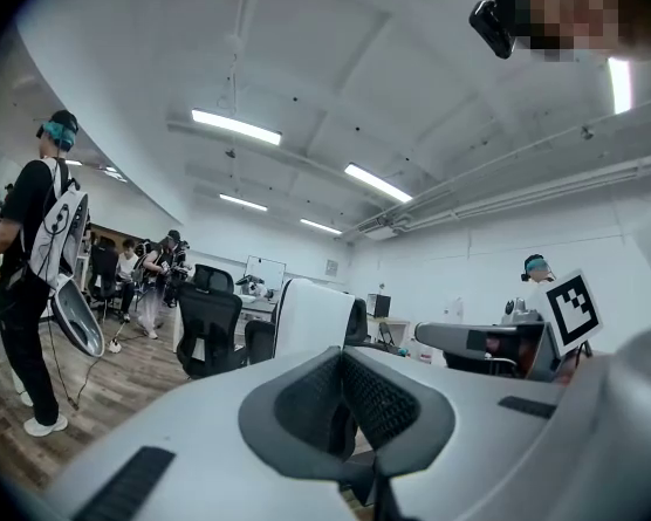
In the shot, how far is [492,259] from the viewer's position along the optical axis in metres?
2.28

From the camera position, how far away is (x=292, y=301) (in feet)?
1.59

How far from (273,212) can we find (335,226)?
2051 millimetres

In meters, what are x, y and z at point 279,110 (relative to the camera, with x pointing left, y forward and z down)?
(0.803, 2.364, -2.473)

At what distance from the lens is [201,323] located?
3.748 feet

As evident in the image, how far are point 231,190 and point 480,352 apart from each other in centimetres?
577.7

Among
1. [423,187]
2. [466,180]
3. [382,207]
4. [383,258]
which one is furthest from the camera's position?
[383,258]

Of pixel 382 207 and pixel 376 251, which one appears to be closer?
pixel 382 207

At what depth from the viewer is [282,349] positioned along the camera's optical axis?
0.45 meters

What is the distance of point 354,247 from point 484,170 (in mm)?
4812

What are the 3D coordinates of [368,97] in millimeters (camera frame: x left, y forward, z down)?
(-571, 1923, -2322)

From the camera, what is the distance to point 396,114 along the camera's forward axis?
2.06m

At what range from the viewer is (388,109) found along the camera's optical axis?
6.657ft

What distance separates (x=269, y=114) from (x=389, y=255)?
14.223 ft

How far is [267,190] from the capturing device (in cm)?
481.9

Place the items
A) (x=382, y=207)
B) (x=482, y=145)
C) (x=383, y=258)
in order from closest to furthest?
(x=482, y=145) < (x=382, y=207) < (x=383, y=258)

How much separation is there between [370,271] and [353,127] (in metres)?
3.99

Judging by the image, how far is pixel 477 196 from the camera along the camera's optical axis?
2.56 m

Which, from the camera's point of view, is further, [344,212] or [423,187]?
[344,212]

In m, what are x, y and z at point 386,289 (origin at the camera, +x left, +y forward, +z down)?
(-1.644, 4.537, 0.795)

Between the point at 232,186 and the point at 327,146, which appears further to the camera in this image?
the point at 232,186

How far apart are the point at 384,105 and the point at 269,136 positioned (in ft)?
5.58

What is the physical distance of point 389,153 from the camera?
2.86 m
